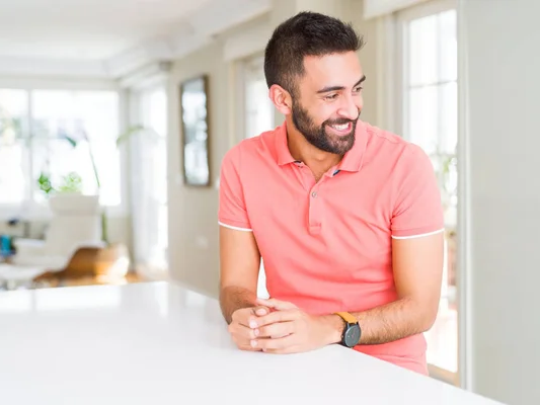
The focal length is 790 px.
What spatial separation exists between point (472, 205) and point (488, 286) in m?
0.37

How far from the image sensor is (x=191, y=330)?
163 cm

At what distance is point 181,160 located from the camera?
8047 mm

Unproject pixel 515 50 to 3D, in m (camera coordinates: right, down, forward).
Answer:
(1.01, -0.63, 3.26)

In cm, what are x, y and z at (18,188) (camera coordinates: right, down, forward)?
(-312, -17, 982)

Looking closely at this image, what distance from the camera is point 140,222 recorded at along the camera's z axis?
992 cm

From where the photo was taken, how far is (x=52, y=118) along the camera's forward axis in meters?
9.92

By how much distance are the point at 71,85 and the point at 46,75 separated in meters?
0.33

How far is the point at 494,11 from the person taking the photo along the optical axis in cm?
338

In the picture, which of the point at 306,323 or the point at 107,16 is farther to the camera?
the point at 107,16

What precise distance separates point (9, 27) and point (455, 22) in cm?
491

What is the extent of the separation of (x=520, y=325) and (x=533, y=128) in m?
0.81

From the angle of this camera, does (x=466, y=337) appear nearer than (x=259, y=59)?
Yes

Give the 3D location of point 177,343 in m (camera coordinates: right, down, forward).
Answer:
(-0.18, 0.27, 1.51)

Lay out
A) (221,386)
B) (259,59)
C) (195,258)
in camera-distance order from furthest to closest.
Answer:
(195,258), (259,59), (221,386)

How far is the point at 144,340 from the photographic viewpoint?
1.55 metres

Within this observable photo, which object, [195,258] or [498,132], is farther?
[195,258]

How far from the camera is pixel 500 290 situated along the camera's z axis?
11.1 feet

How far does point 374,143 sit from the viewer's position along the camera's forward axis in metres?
1.90

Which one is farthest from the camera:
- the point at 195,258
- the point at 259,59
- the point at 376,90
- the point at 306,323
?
the point at 195,258

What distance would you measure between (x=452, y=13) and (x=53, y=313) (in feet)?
9.44

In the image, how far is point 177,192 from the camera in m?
8.22

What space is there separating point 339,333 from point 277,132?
676mm
